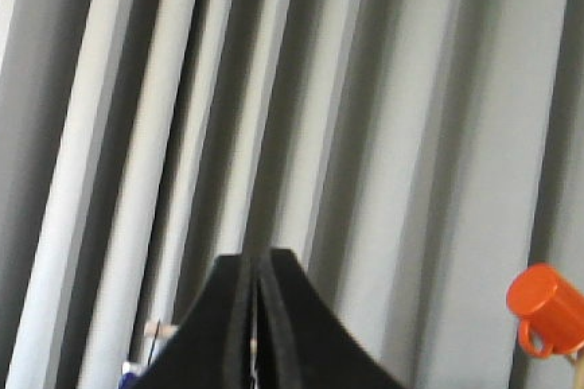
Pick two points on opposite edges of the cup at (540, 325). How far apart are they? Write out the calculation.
Real size ~ 8.8 cm
Edges: (523, 348), (571, 285)
Size in pixels = sqrt((571 - 523)**2 + (348 - 285)**2) = 79 px
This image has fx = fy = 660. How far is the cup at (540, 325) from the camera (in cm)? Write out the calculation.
Distance from the camera = focal length * real size / size in pixels = 660 * 8.8 / 79 = 73.5 cm
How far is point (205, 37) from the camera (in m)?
0.82
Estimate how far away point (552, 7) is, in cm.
88.3
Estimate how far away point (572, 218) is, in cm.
92.0
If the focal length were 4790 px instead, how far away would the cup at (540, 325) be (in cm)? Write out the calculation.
Distance from the camera = focal length * real size / size in pixels = 4790 * 8.8 / 79 = 533.6 cm
